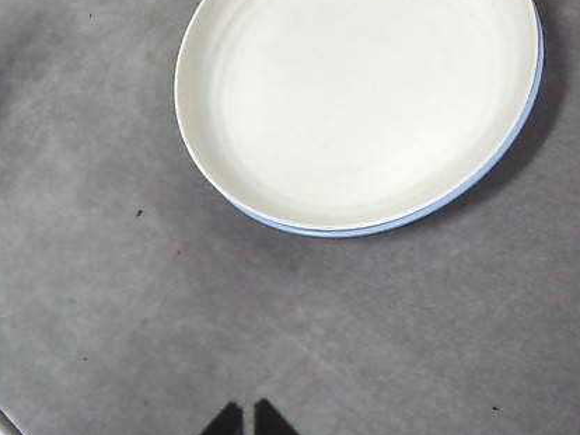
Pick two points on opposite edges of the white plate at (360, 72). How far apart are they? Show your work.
True size ≈ 20.4 cm
Edges: (175, 86), (537, 86)
Apparent size = 537 − 175 = 362 px
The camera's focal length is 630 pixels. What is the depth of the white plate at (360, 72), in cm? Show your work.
Depth = focal length × true size / apparent size = 630 × 20.4 / 362 = 35.5 cm
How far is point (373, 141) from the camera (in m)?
0.362
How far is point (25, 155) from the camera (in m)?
0.466
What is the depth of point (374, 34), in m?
0.385
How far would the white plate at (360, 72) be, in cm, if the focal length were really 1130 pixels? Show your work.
Depth = focal length × true size / apparent size = 1130 × 20.4 / 362 = 63.7 cm
